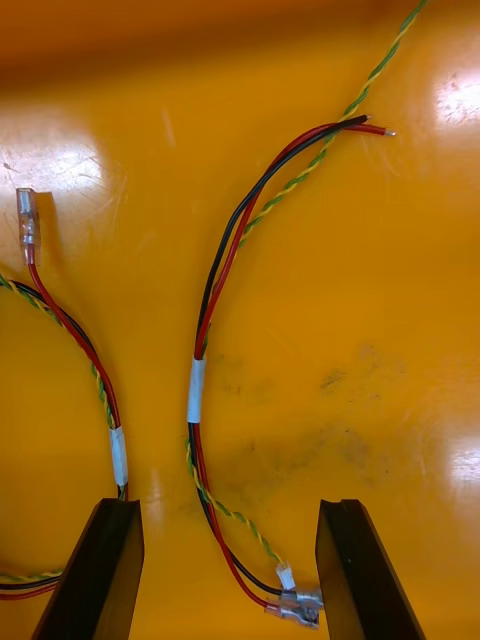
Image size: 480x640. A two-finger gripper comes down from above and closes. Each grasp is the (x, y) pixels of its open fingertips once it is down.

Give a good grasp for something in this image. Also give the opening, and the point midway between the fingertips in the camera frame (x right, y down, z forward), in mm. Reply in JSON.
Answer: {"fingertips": [[247, 130], [306, 204]], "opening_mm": 27, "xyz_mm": [14, -45, 116]}

